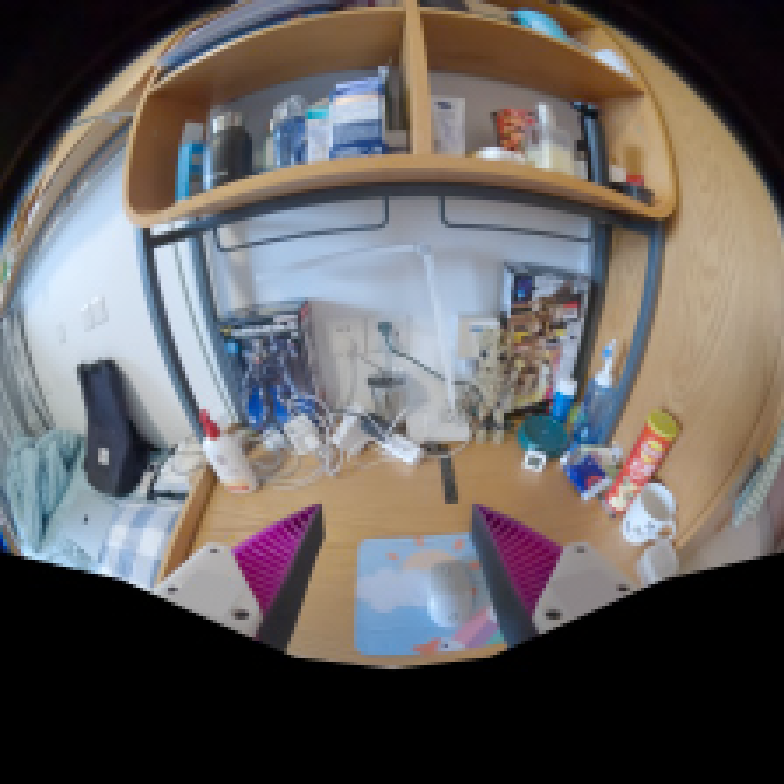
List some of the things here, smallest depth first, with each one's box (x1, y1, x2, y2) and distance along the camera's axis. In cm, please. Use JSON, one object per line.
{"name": "white power strip", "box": [154, 542, 262, 637], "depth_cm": 6.9}
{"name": "blue mouse pad", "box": [354, 532, 504, 654], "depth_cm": 35.5}
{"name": "white computer mouse", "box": [427, 560, 472, 626], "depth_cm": 36.2}
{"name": "white bottle with red cap", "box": [200, 410, 259, 494], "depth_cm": 50.5}
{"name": "clear blue bottle", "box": [570, 340, 616, 444], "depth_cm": 53.6}
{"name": "white power strip", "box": [382, 434, 424, 466], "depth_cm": 60.2}
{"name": "green round container", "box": [518, 416, 570, 458], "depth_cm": 62.0}
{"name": "white desk lamp", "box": [298, 245, 472, 444], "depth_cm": 69.1}

